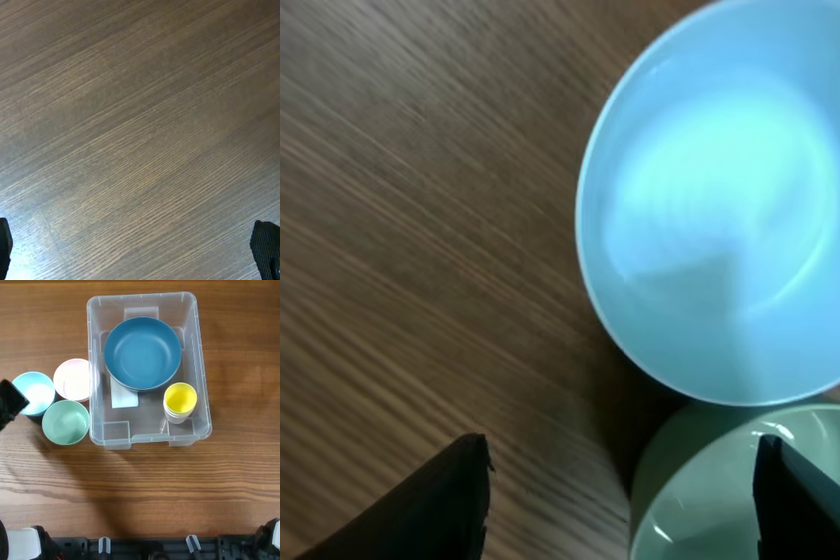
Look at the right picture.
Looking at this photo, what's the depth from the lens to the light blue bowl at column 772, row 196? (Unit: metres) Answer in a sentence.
The light blue bowl at column 772, row 196 sits 0.182 metres from the camera.
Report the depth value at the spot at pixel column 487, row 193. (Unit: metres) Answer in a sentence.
The spot at pixel column 487, row 193 lies at roughly 0.178 metres from the camera.
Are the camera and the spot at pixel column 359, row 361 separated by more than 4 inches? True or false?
True.
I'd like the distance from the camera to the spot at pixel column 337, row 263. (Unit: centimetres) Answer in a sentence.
Along the camera's viewing axis, the spot at pixel column 337, row 263 is 18.1 centimetres out.
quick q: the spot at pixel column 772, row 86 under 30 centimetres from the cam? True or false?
True.
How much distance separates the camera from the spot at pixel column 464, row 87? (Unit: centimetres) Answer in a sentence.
The range from the camera to the spot at pixel column 464, row 87 is 16.9 centimetres.
